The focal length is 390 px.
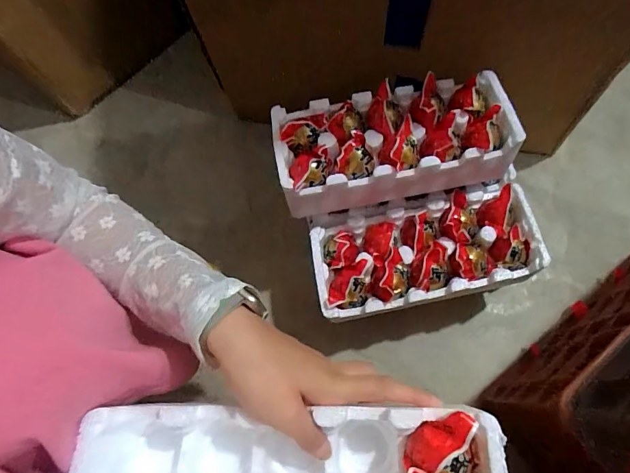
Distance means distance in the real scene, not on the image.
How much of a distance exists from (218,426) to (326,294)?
0.639ft

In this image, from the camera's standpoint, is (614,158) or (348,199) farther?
(614,158)

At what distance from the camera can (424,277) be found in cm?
46.9

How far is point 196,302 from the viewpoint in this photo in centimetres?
28.2

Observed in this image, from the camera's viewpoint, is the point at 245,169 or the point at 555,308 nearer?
the point at 555,308

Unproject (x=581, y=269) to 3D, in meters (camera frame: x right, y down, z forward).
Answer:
(0.438, 0.055, 0.598)

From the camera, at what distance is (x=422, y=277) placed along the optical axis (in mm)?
469

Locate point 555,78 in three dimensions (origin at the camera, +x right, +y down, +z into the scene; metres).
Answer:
(0.351, -0.230, 0.533)

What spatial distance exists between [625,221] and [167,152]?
0.838m

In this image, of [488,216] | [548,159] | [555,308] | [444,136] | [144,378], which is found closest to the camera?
[144,378]

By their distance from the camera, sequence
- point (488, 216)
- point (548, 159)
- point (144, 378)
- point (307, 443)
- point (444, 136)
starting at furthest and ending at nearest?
point (548, 159) > point (488, 216) > point (444, 136) > point (144, 378) > point (307, 443)

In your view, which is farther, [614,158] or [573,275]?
[614,158]

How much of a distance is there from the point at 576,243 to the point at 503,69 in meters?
0.309

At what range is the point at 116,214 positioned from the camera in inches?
13.66

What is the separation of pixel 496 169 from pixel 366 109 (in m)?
0.183

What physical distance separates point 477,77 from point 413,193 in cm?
16.5

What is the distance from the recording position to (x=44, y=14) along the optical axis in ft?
2.199

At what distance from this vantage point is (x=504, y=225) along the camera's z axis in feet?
1.602

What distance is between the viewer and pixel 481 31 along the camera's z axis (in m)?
0.520

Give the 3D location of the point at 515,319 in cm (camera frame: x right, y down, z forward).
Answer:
(31.5, 12.9, 58.0)

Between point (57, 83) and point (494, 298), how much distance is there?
845 mm

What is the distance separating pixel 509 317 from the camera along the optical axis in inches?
22.91

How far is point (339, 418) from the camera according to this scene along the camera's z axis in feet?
0.892
